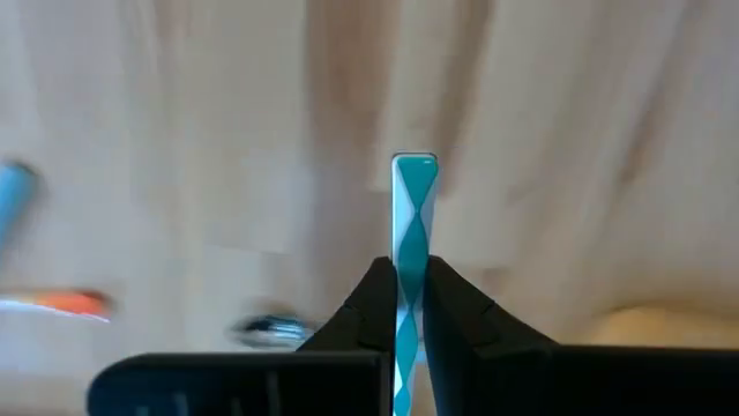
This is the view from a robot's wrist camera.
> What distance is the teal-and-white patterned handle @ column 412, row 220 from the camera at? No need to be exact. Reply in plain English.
Looking through the camera, the teal-and-white patterned handle @ column 412, row 220 is about 3 in away.
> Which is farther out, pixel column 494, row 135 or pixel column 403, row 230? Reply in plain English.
From the camera's viewpoint, the farther of pixel column 494, row 135 and pixel column 403, row 230 is pixel column 494, row 135.
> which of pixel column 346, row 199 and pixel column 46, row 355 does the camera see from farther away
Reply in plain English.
Between pixel column 346, row 199 and pixel column 46, row 355, the more distant from the lens is pixel column 46, row 355.
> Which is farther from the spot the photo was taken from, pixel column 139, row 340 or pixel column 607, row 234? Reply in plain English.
Comparing pixel column 139, row 340 with pixel column 607, row 234, the object at greater depth is pixel column 139, row 340.
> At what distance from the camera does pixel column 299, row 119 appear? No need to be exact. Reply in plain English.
Pixel column 299, row 119 sits 7 in from the camera.
